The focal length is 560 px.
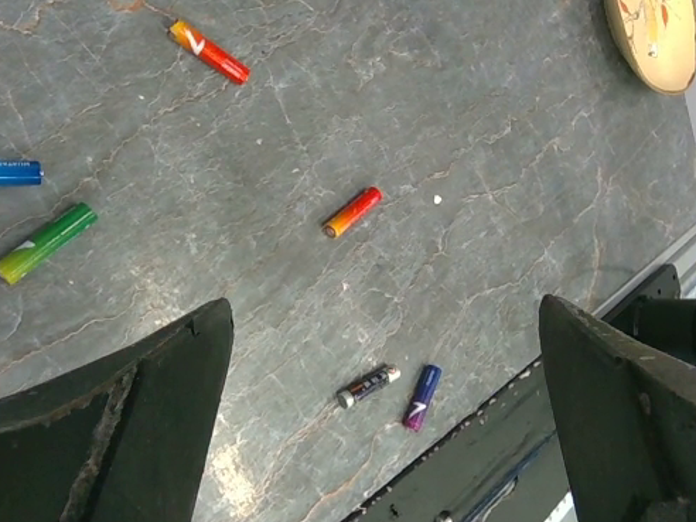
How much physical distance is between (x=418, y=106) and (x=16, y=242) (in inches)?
9.84

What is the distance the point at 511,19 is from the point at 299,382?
0.338 meters

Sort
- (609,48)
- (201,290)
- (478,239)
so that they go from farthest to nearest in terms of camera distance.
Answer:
(609,48), (478,239), (201,290)

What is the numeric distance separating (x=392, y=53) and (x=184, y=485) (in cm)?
31.3

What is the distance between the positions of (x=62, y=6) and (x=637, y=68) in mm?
503

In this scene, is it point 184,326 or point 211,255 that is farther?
point 211,255

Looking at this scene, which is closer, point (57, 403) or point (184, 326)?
point (57, 403)

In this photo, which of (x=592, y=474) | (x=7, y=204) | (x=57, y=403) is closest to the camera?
(x=57, y=403)

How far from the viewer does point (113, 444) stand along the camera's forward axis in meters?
0.090

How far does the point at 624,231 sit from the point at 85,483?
0.552 meters

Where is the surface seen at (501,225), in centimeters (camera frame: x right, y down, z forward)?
(11.9, -2.7, 42.0)

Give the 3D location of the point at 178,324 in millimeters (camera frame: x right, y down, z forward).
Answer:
(-37, 14, 126)

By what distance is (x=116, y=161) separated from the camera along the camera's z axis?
0.263 meters

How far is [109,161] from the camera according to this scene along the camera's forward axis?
0.261 meters

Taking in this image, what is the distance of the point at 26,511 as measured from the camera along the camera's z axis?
70 millimetres

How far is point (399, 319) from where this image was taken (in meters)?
0.357

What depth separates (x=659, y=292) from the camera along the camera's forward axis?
21.61 inches

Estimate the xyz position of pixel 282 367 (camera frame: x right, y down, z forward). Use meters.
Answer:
(-0.035, 0.057, 0.307)

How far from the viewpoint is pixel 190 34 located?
0.275 meters

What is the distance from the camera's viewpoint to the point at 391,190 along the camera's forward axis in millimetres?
358

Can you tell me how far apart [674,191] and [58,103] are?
24.17 inches

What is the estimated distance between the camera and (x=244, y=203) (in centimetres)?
29.8

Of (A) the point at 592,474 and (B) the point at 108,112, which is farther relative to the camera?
(B) the point at 108,112
